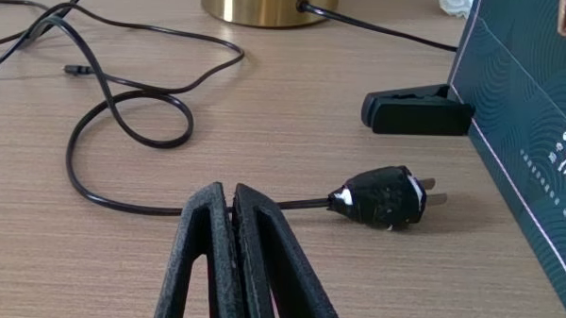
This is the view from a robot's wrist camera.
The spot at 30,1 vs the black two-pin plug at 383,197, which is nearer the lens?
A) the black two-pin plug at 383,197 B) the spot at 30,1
A

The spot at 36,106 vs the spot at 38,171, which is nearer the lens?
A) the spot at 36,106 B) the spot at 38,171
B

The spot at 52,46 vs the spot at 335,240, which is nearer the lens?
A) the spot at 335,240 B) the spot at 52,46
A

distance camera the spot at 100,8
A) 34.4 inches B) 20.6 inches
B

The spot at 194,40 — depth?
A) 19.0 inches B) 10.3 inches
A

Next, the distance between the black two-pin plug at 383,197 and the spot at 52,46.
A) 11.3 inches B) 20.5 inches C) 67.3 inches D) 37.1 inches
A

